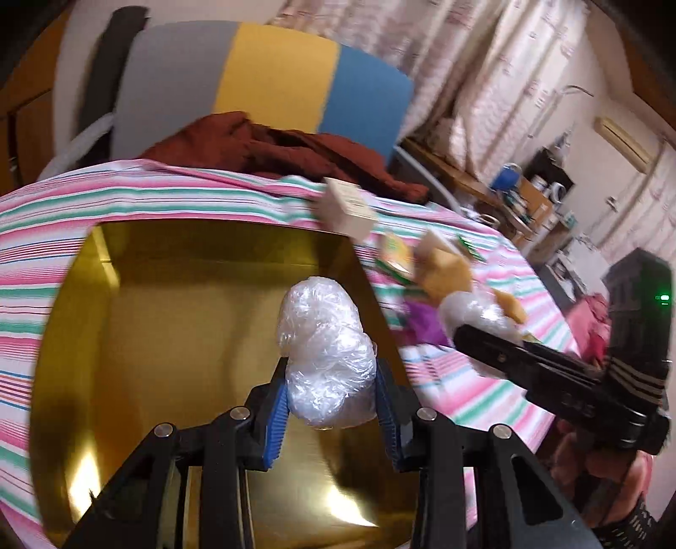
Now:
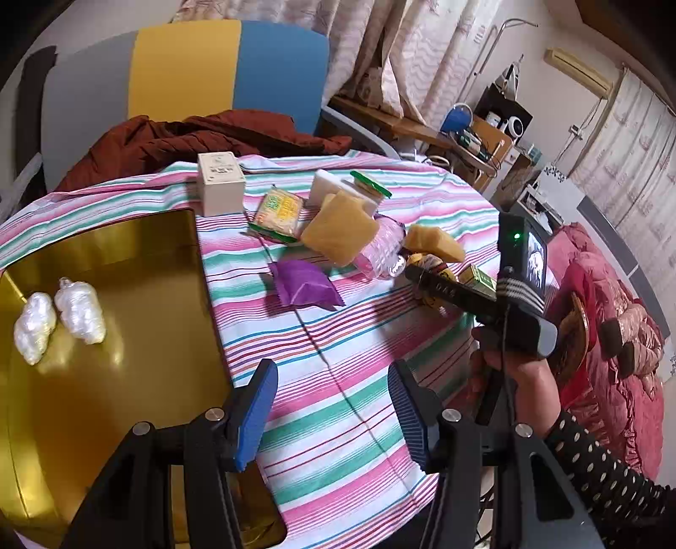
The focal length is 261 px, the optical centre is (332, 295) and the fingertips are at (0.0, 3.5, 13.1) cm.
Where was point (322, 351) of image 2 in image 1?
[442, 382]
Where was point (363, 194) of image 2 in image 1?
[461, 253]
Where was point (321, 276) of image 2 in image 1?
[442, 323]
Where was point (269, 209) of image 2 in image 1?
[390, 250]
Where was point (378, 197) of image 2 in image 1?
[469, 258]
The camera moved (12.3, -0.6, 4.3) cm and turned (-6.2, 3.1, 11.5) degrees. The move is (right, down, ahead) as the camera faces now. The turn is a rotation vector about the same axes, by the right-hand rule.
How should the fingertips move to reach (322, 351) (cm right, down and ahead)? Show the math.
Same point in image 1: (442, 382)
Lens distortion: too large to triangulate
Depth ≈ 22.2 cm
Right of the camera = (x - centre x) · depth / focal length = (322 - 332) · 22.2 / 261 = -0.9 cm
Down from the camera = (y - centre y) · depth / focal length = (351 - 295) · 22.2 / 261 = 4.8 cm
Offset = (right, down, depth) - fingertips = (-0.9, 4.8, 22.2) - (0.0, 3.5, 13.1) = (-0.9, 1.3, 9.1) cm
If I closed now, would that point be between the fingertips? no
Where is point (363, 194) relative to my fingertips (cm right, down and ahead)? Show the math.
Same point in image 1: (461, 253)
Lens distortion: too large to triangulate
Depth ≈ 32.6 cm
Right of the camera ≈ 4.2 cm
Down from the camera ≈ -13.5 cm
Offset = (right, down, depth) - fingertips = (4.2, -13.5, 32.6) - (0.0, 3.5, 13.1) = (4.2, -17.0, 19.5) cm
If I closed now, would that point be between the fingertips? no
